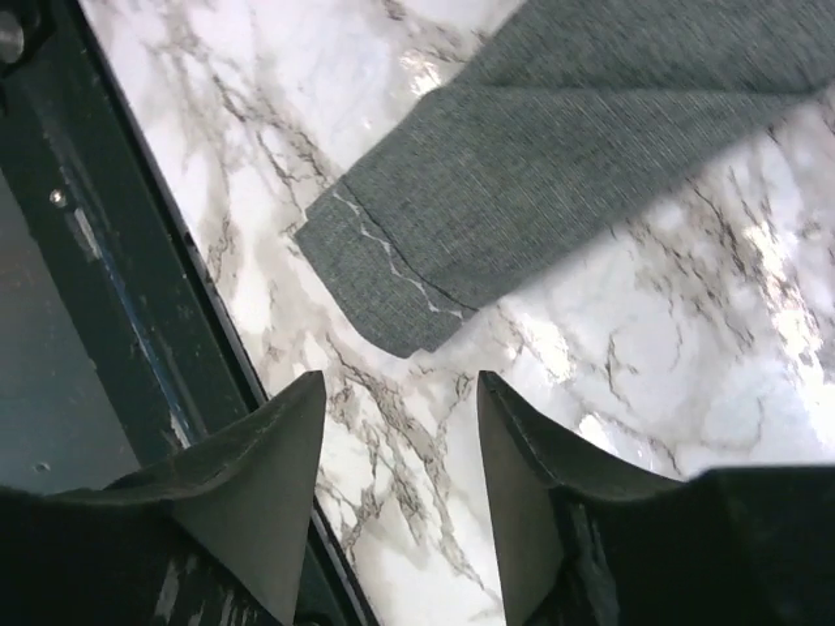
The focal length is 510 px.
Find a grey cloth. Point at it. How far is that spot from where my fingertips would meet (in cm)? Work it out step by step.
Where the fingertips would meet: pixel (400, 383), depth ≈ 14.9 cm
Grey cloth: pixel (595, 101), depth ≈ 17.3 cm
Ahead = object depth − fingertip depth = 17.3 − 14.9 = 2.4 cm
Right of the fingertips ≈ 6.5 cm
Down from the fingertips ≈ -9.2 cm
Straight-line distance = √(ahead² + right² + down²) = √(2.4² + 6.5² + (-9.2)²) = 11.5 cm
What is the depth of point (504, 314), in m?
0.234
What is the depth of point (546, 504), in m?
0.069
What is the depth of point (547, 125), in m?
0.182
